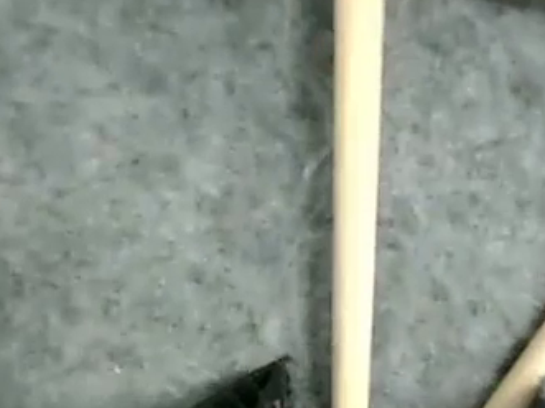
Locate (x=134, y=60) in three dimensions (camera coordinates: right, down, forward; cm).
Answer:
(-2.1, -2.2, 11.8)

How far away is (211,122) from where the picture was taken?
0.120 meters

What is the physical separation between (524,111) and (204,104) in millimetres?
51

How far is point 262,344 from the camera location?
134mm

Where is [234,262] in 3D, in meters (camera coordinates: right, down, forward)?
(-0.007, 0.010, 0.128)

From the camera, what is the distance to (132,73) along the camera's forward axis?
118 millimetres

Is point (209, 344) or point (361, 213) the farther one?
point (209, 344)

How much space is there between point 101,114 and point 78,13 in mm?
15

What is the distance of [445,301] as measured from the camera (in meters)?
0.131

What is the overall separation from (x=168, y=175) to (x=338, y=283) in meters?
0.033

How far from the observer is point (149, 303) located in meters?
0.132

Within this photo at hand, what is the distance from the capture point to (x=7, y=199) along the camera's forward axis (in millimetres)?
126

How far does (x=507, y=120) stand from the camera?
0.119 metres

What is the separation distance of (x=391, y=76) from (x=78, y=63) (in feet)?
0.158

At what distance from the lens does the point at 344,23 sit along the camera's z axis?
0.103m

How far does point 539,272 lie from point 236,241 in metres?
0.053

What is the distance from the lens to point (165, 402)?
13.9 cm

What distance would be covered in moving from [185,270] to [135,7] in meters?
0.043

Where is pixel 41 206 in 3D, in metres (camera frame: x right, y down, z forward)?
(-0.038, 0.001, 0.126)

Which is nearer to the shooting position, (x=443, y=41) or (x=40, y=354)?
(x=443, y=41)
